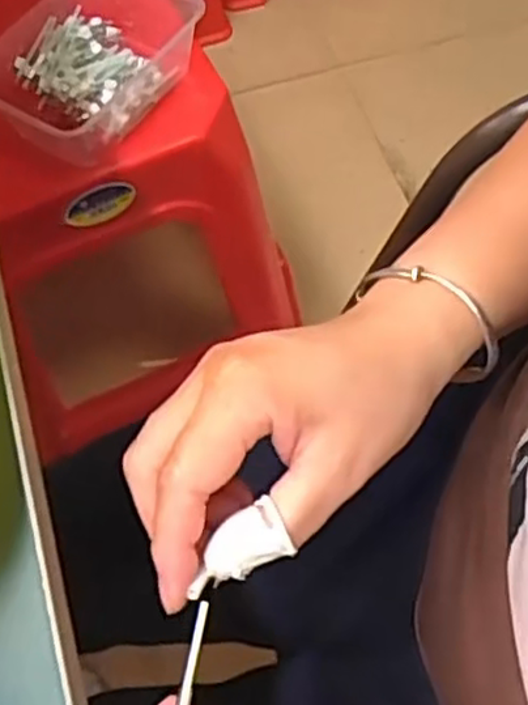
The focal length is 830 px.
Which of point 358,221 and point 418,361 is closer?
point 418,361

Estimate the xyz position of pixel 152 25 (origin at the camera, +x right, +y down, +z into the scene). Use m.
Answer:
(-0.093, -0.274, 0.679)

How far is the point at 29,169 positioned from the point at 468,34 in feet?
2.950

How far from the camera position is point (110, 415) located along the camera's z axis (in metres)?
0.854

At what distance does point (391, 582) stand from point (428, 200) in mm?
243

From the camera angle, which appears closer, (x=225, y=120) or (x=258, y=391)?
(x=258, y=391)

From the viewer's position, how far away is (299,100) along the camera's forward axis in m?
1.245

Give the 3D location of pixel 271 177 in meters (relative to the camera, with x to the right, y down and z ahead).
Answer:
(0.012, -0.254, 1.178)

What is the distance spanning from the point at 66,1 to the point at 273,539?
1.775 feet

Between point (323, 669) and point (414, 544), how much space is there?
0.272 ft

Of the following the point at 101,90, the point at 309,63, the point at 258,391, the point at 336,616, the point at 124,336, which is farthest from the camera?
the point at 309,63

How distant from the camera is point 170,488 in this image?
0.288m

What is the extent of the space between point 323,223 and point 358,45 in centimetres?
33.5

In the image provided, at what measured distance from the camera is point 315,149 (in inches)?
47.60

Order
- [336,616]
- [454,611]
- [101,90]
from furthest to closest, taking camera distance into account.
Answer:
[101,90] → [336,616] → [454,611]

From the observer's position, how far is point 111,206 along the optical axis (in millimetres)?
666

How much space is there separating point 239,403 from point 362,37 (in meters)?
1.134

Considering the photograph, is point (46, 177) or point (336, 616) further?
point (46, 177)

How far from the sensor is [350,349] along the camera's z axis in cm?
30.1

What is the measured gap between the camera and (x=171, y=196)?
688 millimetres

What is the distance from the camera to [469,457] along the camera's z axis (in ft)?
1.330

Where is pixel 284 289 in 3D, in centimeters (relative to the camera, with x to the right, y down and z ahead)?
(2.4, -7.3, 93.4)

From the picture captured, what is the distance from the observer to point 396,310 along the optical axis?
0.326 meters
